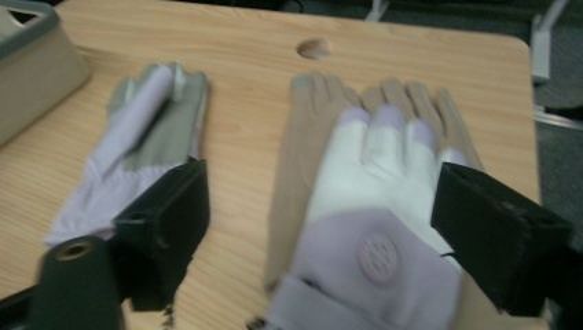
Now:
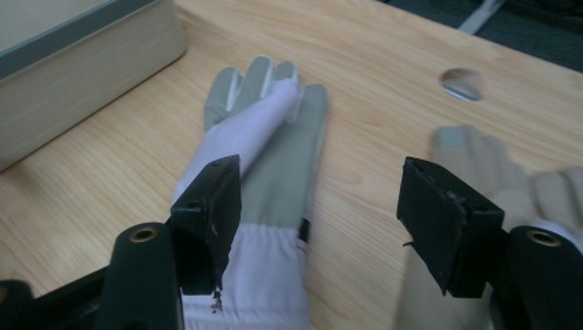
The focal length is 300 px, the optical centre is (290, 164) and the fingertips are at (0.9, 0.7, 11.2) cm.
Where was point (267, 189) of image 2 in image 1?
[158, 145]
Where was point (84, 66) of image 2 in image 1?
out of view
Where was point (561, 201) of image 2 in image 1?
[376, 102]
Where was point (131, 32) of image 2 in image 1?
[31, 63]
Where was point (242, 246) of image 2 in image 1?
[141, 183]
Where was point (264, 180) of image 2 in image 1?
[156, 141]
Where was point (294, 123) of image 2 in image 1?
[181, 101]
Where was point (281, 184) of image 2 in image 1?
[169, 140]
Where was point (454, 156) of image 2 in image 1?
[304, 94]
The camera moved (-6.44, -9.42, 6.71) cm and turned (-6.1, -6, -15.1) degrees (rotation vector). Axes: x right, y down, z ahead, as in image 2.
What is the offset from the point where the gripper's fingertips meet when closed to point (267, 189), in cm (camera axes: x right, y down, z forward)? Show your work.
In image 1: (158, 145)
Lens distortion: small
Without the rotation = (158, 145) rotated by (6.1, 6, 15.1) degrees = (205, 85)
Shift in y = 85 − 189 = -104 px
Pixels from centre = 85 − 164 = -79 px
Depth = (focal length × move down − pixels from centre × move ahead) / shift = (300 × (-9.42) − (-79) × 6.71) / (-104) = (-2826 − (-530.09)) / (-104) = -2295.91 / (-104) = 22.1 cm
Right of the camera = (x − centre x) × depth / focal length = (267 − 290) × 22.1 / 300 = -1.7 cm
Down from the camera = (y − centre y) × depth / focal length = (189 − 164) × 22.1 / 300 = 1.8 cm
Offset = (right, down, depth) − fingertips = (-1.7, 1.8, 22.1) − (0.9, 0.7, 11.2) = (-2.6, 1.1, 10.9) cm
Would closing now pinch that exact spot? no
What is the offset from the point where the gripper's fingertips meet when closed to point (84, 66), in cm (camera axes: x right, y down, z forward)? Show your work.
In image 1: out of view, so can't triangulate
Estimated depth ≈ 26.6 cm
Right of the camera ≈ -18.5 cm
Down from the camera ≈ -8.8 cm
Offset = (right, down, depth) − fingertips = (-18.5, -8.8, 26.6) − (0.9, 0.7, 11.2) = (-19.4, -9.5, 15.4) cm
Would closing now pinch that exact spot? no
